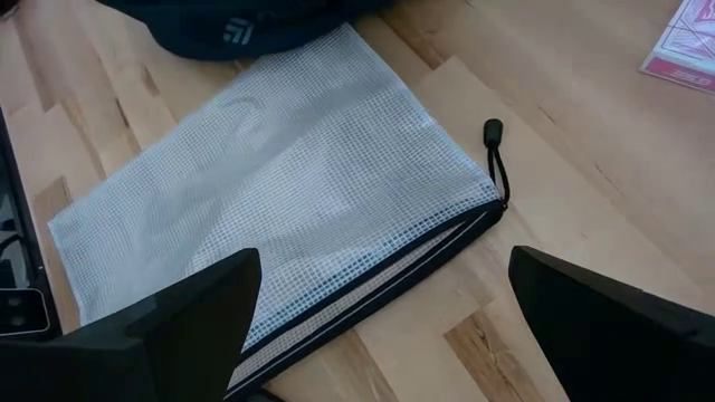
the pink box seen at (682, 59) distance (gripper tips) = 23.4 cm
